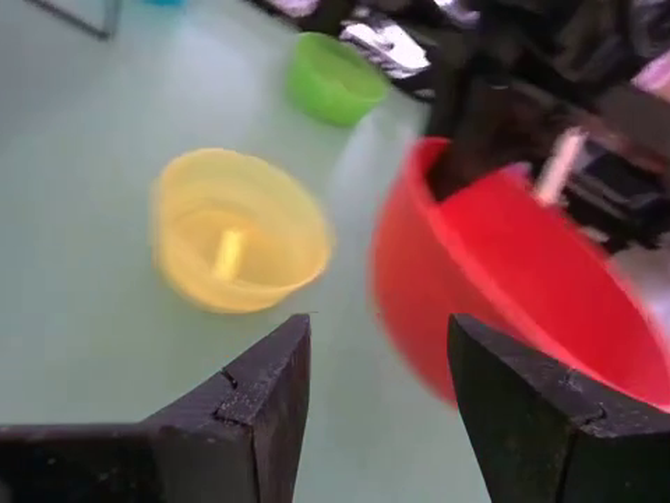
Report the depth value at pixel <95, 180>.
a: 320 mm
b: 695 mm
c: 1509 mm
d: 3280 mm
a
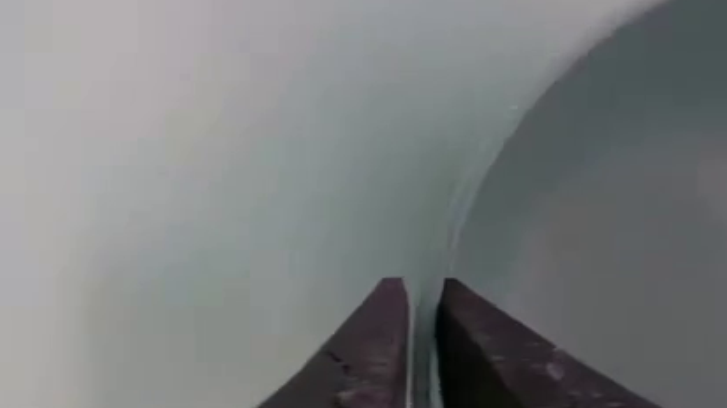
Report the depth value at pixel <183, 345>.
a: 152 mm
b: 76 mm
a
